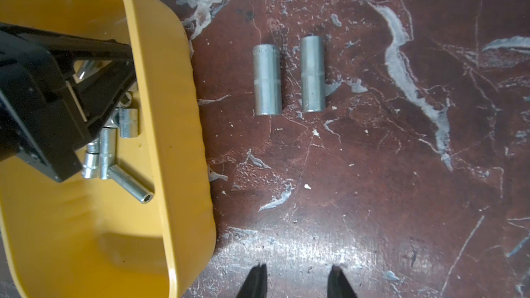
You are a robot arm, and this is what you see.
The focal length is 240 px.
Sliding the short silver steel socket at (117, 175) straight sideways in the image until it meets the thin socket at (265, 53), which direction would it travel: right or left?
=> Right.
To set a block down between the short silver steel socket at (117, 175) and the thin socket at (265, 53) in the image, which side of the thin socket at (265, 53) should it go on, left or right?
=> Left.
